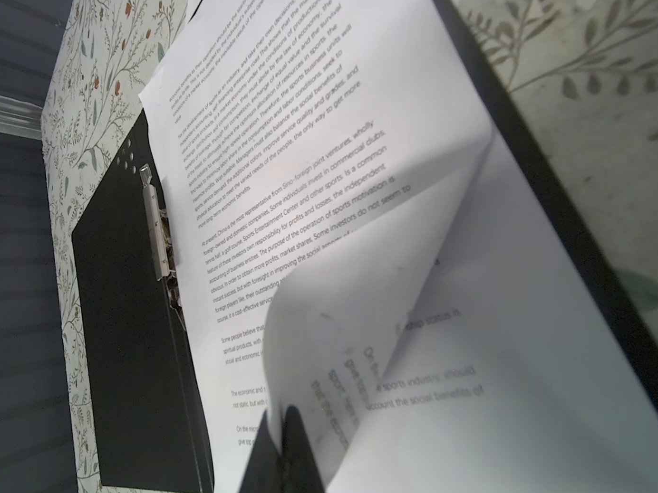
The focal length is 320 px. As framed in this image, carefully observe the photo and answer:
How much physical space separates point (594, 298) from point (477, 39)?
89mm

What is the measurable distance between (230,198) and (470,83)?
0.140 metres

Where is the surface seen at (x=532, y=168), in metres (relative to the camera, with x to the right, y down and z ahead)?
(0.064, -0.024, 0.114)

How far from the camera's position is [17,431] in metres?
0.405

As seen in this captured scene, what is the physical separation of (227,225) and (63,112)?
1.520 feet

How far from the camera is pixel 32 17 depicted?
448 mm

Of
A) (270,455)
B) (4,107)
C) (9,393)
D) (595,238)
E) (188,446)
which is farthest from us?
(4,107)

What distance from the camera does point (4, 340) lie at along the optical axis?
16.86 inches

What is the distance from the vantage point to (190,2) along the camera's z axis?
9.05 inches

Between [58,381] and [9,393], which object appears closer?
[9,393]

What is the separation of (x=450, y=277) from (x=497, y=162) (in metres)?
0.041

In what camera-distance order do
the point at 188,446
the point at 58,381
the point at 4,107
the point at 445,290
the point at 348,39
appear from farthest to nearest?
the point at 4,107 → the point at 58,381 → the point at 188,446 → the point at 348,39 → the point at 445,290

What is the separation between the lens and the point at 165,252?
215 mm

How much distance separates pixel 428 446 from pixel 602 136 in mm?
113

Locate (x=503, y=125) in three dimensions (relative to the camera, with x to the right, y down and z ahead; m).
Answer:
(0.058, -0.039, 0.118)

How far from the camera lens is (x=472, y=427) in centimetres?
12.3

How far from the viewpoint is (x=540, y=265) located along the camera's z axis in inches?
4.42

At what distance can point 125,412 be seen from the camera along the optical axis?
0.300 meters

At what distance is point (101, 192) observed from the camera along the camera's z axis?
34.0 cm

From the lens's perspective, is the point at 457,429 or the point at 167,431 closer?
the point at 457,429

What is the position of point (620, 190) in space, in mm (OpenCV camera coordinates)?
(81, -15, 103)

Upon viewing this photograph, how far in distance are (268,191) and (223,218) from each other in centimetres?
4.4

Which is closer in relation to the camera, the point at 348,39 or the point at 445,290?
the point at 445,290
